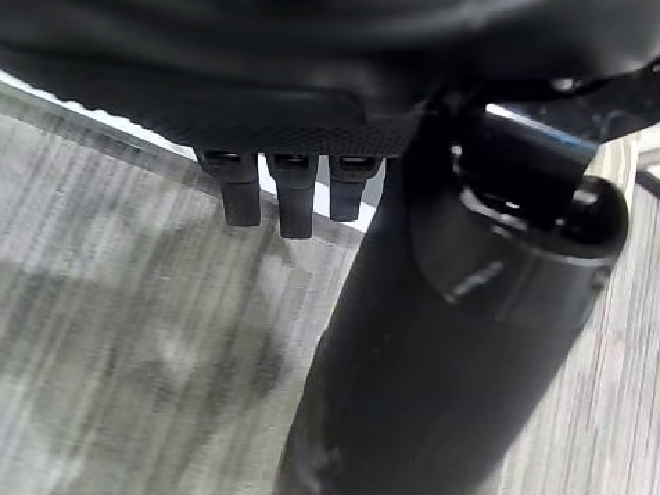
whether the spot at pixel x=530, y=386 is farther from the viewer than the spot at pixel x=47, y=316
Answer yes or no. No.
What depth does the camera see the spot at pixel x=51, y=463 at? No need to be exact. 19 inches.
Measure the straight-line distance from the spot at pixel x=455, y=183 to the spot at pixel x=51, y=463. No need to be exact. 23 inches.
